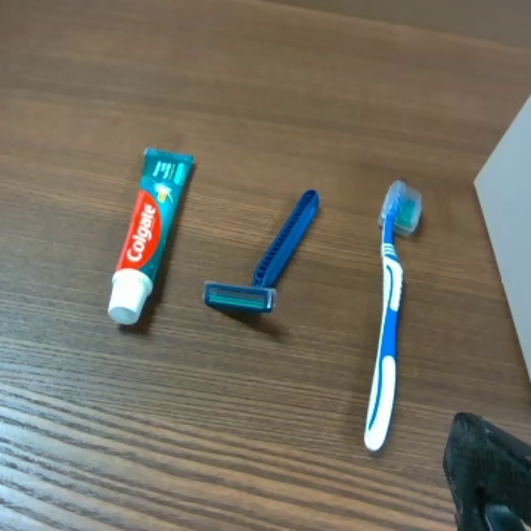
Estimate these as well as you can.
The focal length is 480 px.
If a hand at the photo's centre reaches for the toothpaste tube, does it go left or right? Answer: left
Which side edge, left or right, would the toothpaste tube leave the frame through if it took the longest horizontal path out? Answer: right
